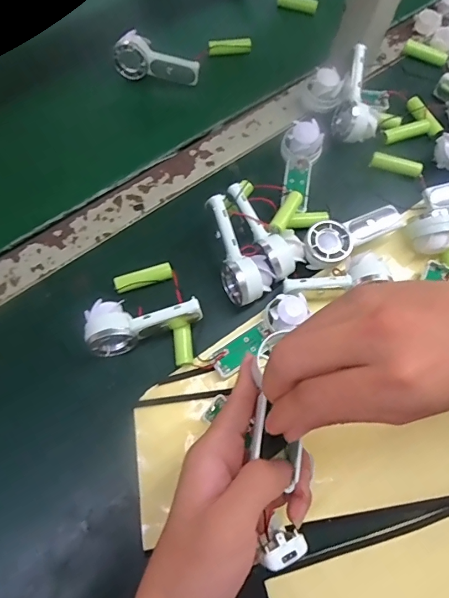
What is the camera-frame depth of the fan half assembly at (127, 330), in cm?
34.8
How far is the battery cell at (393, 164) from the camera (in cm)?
43.4
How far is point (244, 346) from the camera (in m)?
0.348
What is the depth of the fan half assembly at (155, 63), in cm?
46.6
